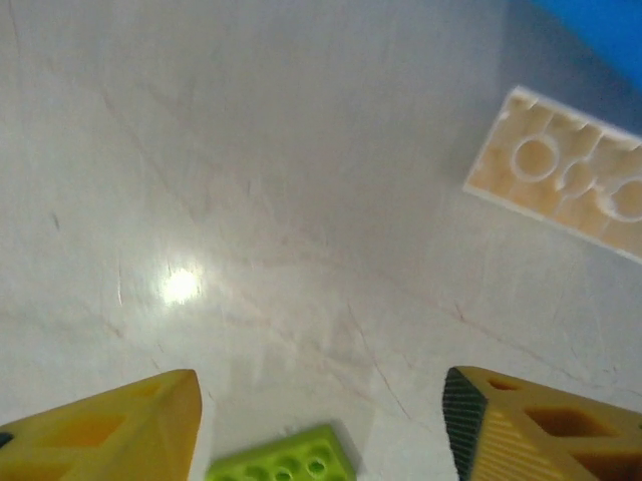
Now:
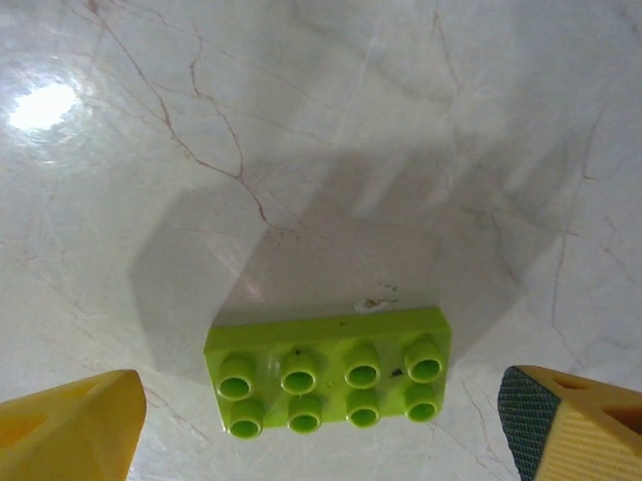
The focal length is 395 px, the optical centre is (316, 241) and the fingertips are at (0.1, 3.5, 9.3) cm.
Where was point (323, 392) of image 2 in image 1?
out of view
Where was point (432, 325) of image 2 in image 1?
[329, 433]
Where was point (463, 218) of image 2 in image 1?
[310, 371]
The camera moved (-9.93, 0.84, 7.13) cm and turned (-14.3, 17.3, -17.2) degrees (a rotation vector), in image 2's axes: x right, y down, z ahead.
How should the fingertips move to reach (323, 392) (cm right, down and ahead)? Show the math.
Match in image 1: out of view, so can't triangulate
Depth by eye ≈ 10.5 cm
Right of the camera = (x − centre x) × depth / focal length = (323 − 316) × 10.5 / 395 = 0.2 cm
Down from the camera = (y − centre y) × depth / focal length = (392 − 241) × 10.5 / 395 = 4.0 cm
From the fingertips = (right, down, depth) − fingertips = (0.2, 4.0, 10.5) − (0.1, 3.5, 9.3) = (0.1, 0.5, 1.2) cm
Between the fingers? maybe
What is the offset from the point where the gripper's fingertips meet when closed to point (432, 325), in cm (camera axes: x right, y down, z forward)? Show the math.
Match in image 1: (329, 433)
Lens distortion: small
With the camera's turn undone = (329, 433) rotated by (14.3, -17.3, 17.2) degrees = (170, 308)
Shift in x = 170 − 432 = -262 px
Pixels from centre = 170 − 316 = -146 px
Depth = (focal length × move right − pixels from centre × move ahead) / shift = (395 × (-9.93) − (-146) × 7.13) / (-262) = (-3922.35 − (-1040.98)) / (-262) = -2881.37 / (-262) = 11.0 cm
Right of the camera = (x − centre x) × depth / focal length = (432 − 316) × 11.0 / 395 = 3.2 cm
Down from the camera = (y − centre y) × depth / focal length = (325 − 241) × 11.0 / 395 = 2.3 cm
From the fingertips = (right, down, depth) − fingertips = (3.2, 2.3, 11.0) − (0.1, 3.5, 9.3) = (3.1, -1.2, 1.7) cm
Between the fingers? no
